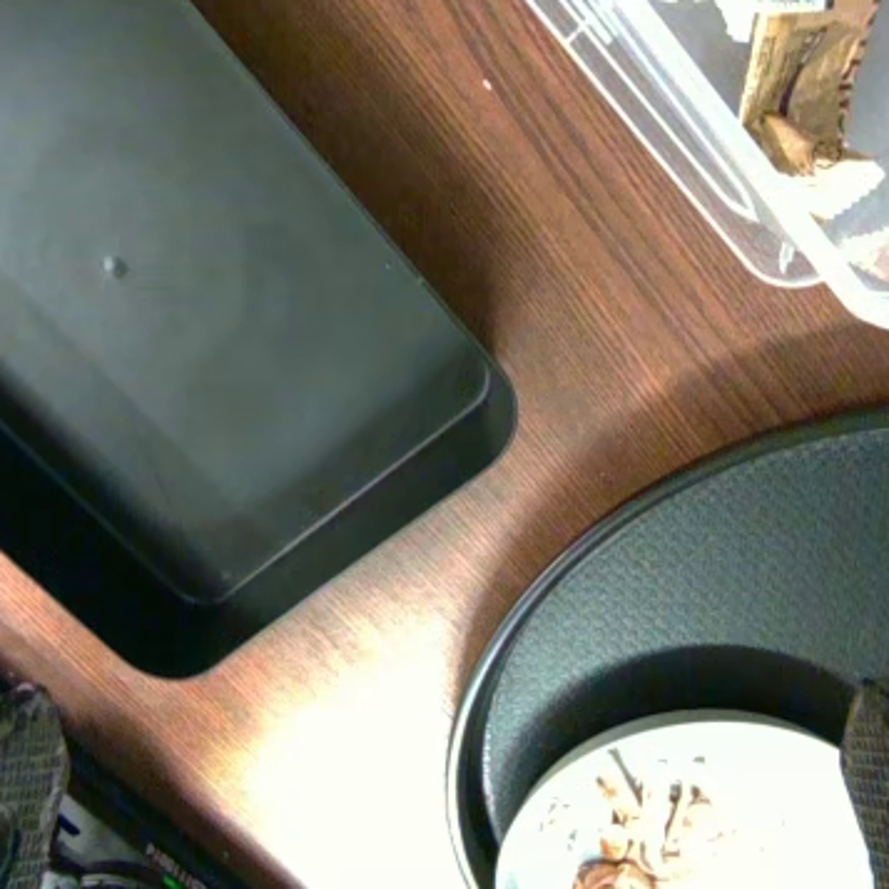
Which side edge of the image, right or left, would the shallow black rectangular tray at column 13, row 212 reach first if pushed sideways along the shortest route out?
left

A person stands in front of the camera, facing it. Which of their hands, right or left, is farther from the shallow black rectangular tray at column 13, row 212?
left

